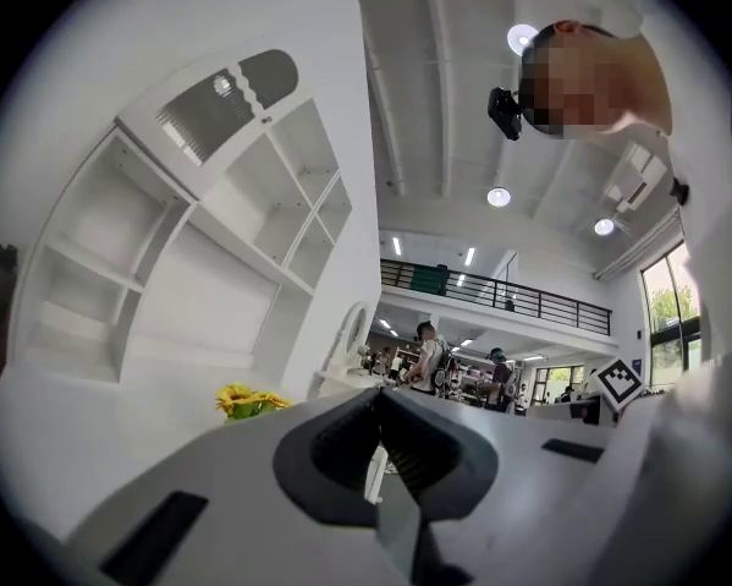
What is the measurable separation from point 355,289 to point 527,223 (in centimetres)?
602.3

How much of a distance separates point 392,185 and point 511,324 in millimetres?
5281

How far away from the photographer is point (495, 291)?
13.611 ft

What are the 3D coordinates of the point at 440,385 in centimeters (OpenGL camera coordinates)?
(72.1, -90.9, -159.9)

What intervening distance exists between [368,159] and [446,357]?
7.090 feet

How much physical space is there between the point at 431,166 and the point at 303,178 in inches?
206.10

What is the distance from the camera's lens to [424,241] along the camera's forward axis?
5920mm

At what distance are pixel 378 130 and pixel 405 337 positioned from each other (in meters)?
6.833

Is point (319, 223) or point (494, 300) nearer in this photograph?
point (319, 223)

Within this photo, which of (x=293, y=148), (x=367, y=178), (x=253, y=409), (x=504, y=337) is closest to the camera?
(x=253, y=409)

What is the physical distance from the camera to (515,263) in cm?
444.2

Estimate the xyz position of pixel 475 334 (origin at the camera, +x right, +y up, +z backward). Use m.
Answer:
(3.278, -1.239, -4.911)

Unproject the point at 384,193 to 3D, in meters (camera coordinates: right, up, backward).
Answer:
(0.588, 3.318, -5.740)

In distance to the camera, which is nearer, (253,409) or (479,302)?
(253,409)

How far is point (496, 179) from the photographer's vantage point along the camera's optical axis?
3.912m

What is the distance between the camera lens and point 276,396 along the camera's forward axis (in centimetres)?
37.9

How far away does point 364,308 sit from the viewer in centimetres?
222.5

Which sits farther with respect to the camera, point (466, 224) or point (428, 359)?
point (466, 224)

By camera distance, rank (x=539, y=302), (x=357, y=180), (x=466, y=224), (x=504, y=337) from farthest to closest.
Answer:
(x=466, y=224), (x=504, y=337), (x=539, y=302), (x=357, y=180)

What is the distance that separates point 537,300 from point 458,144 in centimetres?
460.2

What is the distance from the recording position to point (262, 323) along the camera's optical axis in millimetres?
983

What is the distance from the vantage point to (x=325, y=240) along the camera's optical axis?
1032 mm

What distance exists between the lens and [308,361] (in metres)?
1.430
